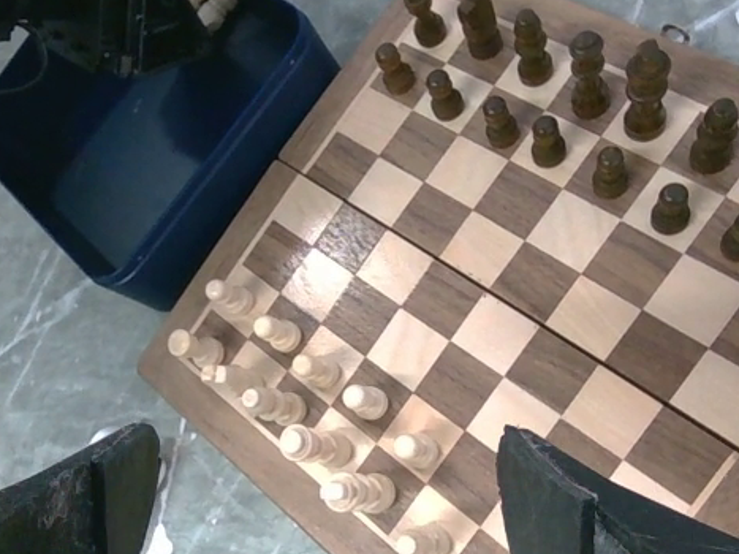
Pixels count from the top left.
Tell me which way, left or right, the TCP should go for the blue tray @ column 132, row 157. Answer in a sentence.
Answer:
The blue tray lies to the gripper's left.
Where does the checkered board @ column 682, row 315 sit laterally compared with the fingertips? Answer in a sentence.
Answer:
The TCP must translate sideways to align with the checkered board @ column 682, row 315, by 5.7 in right.
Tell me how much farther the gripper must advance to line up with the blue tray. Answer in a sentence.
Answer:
The along-axis distance from the fingertips to the blue tray works out to 12.3 in.
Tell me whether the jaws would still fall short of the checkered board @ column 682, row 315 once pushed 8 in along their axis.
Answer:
No.
